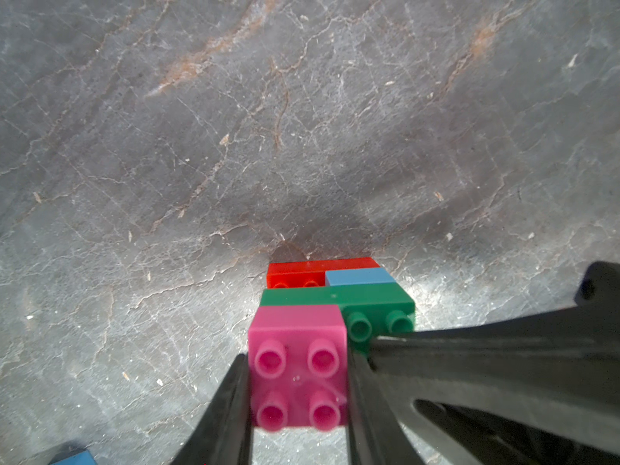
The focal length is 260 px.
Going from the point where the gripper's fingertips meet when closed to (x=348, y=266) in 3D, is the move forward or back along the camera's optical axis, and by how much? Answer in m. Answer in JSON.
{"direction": "forward", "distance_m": 0.048}

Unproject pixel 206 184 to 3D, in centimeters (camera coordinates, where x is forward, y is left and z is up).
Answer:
(14.5, 5.9, 2.6)

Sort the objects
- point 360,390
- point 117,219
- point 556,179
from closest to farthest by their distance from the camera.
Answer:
point 360,390 → point 117,219 → point 556,179

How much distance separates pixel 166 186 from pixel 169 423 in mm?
147

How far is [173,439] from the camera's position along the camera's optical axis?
0.17m

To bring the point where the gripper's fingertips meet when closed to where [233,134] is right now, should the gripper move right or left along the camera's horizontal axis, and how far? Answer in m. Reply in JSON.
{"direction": "left", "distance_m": 0.038}

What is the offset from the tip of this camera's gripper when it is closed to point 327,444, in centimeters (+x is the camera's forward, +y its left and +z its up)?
(8.7, -1.7, -8.9)

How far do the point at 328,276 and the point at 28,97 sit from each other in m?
0.18

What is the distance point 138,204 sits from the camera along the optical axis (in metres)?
0.14

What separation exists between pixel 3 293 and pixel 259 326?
178 millimetres

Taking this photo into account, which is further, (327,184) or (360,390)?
(327,184)

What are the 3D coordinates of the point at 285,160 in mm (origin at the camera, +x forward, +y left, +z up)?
(147, 14, 39)

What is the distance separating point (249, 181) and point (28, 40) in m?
0.13

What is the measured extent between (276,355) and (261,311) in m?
0.02

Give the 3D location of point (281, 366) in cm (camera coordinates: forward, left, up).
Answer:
(8.0, 0.9, -3.8)

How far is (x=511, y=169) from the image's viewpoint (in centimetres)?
16.1

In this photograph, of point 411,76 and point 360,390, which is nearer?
point 360,390

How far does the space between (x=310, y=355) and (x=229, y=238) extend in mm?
92

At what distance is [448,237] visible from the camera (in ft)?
0.54

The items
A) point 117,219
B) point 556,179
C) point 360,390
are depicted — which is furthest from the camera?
point 556,179

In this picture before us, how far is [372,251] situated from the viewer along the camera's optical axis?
16.2cm

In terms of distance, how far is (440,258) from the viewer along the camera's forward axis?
6.55 inches

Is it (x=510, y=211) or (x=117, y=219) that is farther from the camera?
(x=510, y=211)

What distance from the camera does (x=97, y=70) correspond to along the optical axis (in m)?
0.13

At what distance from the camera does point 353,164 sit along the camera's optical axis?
151mm

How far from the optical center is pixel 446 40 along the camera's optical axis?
0.14 m

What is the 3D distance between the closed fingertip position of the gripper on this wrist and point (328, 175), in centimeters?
9.8
